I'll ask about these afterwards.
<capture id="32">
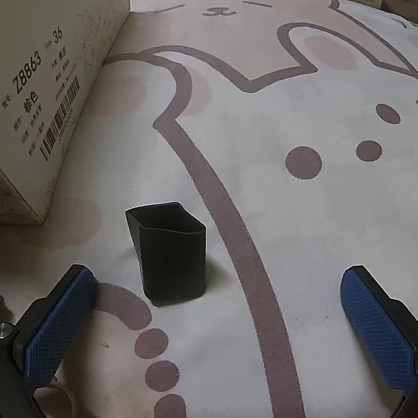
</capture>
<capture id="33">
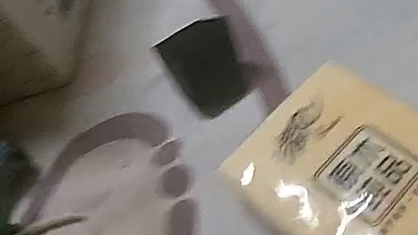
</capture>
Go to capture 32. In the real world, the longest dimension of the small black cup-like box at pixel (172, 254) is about 0.038 meters.
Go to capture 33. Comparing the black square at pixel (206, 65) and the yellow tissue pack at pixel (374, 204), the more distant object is the black square.
